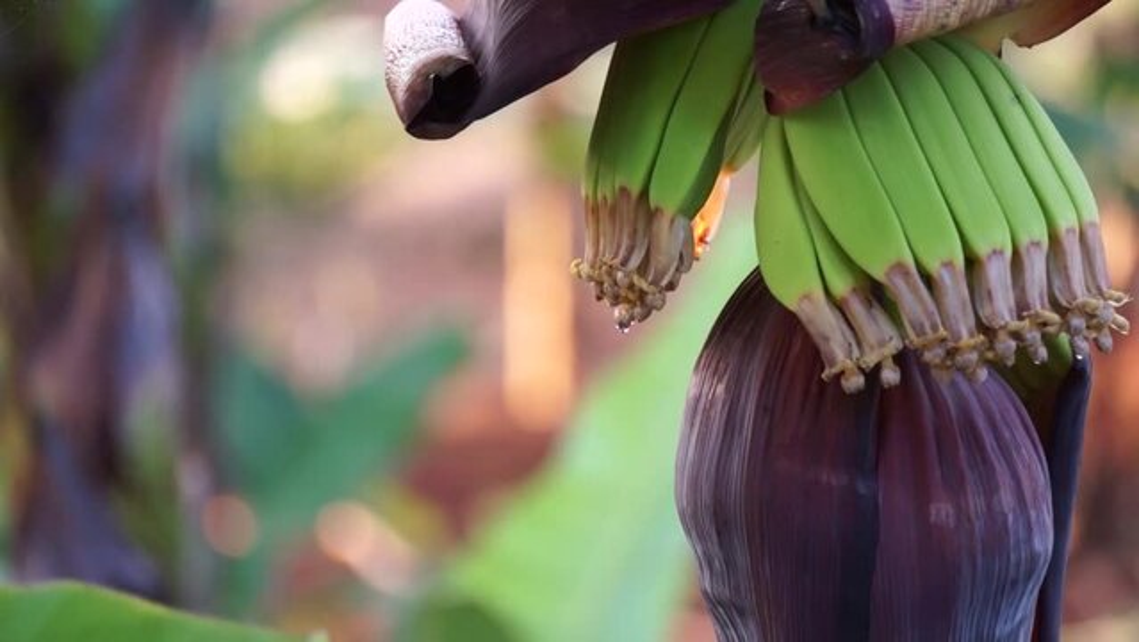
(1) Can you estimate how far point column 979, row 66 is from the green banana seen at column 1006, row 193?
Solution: 0.047 m
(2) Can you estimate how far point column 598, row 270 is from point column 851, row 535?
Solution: 0.127 m
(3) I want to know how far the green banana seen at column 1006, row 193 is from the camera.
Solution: 0.815 m
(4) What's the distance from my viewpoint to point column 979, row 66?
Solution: 0.834 m
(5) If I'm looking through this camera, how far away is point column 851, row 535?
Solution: 0.821 m
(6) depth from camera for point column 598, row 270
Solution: 0.860 m
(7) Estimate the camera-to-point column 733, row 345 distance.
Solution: 0.862 m
